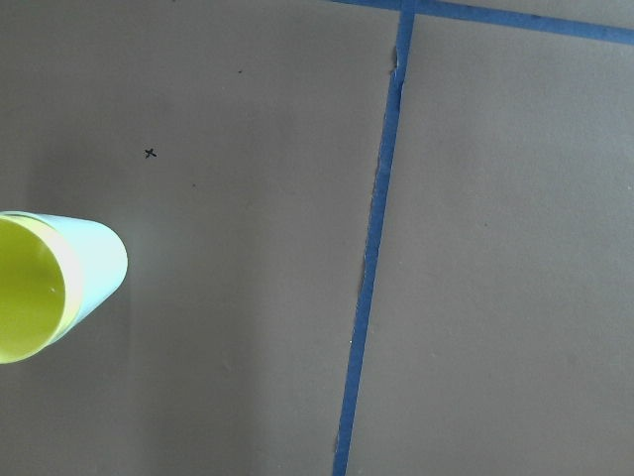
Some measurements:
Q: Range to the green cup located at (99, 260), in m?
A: 0.272
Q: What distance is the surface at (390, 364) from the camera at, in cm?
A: 33.8
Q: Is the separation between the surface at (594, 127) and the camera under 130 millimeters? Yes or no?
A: no
